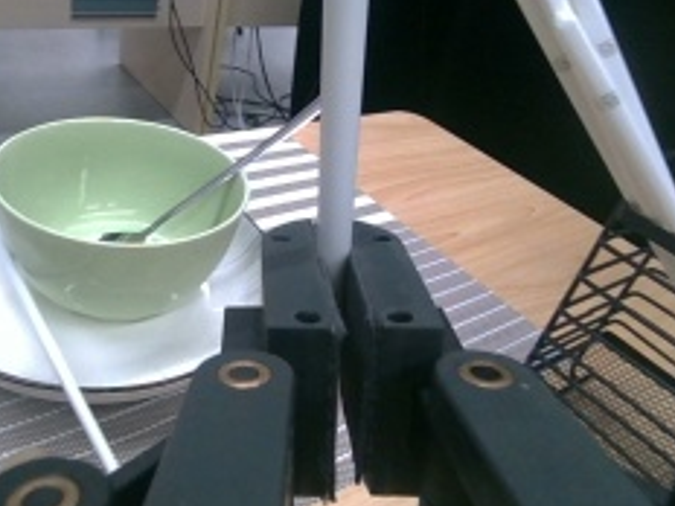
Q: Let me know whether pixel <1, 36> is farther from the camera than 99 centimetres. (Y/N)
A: Y.
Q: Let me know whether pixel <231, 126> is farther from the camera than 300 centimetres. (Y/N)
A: N.
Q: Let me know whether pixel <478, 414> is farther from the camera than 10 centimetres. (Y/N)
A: N.
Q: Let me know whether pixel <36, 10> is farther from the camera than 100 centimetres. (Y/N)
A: Y.
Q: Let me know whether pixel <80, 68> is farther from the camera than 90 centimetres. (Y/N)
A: Y.
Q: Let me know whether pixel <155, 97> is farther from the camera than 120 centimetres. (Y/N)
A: Y.
